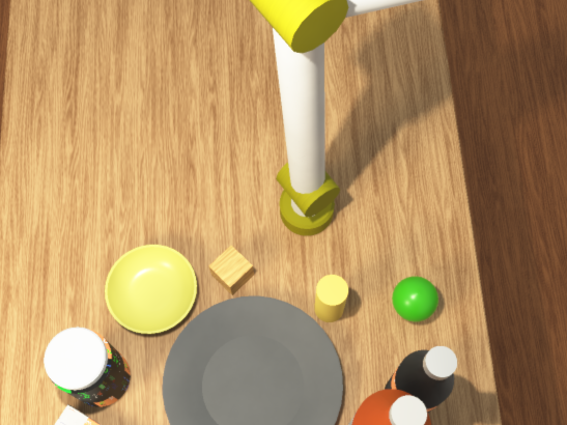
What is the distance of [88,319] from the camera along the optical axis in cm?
101.2

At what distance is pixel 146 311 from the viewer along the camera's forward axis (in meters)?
1.012

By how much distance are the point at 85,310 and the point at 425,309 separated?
431 millimetres

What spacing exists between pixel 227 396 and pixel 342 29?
1.814 ft

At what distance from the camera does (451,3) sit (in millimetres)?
2019

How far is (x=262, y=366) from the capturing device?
985 mm

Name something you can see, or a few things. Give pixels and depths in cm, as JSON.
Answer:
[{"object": "jar", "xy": [87, 367], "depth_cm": 85.4}, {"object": "bottle", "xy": [426, 375], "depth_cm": 77.8}]

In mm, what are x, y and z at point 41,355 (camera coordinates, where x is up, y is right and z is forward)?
(-181, -307, 996)

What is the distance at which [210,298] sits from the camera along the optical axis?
1022 mm

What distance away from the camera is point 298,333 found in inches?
39.05

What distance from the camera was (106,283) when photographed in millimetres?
1002

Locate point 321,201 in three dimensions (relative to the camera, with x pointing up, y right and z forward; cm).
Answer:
(1.3, 4.6, 96.4)

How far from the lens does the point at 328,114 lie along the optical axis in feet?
3.662
